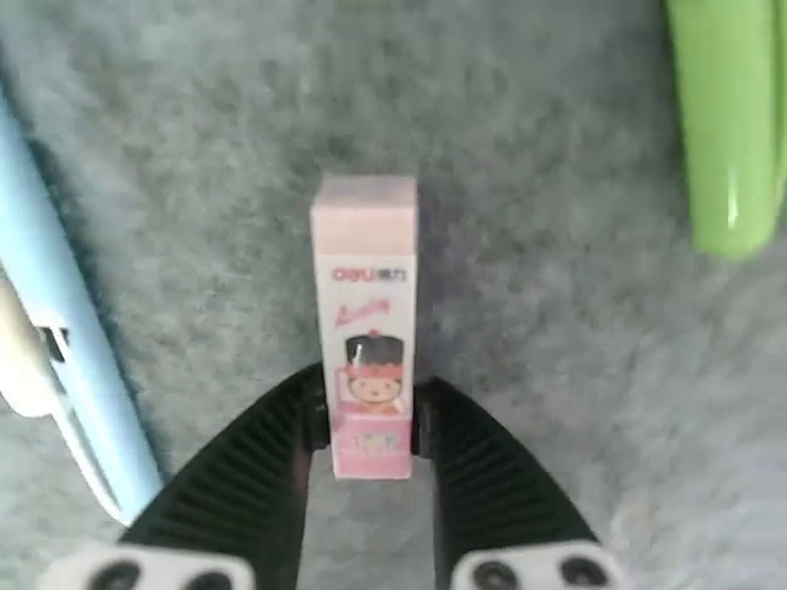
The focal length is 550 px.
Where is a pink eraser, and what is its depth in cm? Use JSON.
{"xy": [365, 318], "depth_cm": 9.4}
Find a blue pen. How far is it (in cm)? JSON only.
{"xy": [54, 309], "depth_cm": 10.4}
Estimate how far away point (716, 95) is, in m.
0.078
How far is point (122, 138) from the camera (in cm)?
9.5
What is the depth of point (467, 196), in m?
0.098
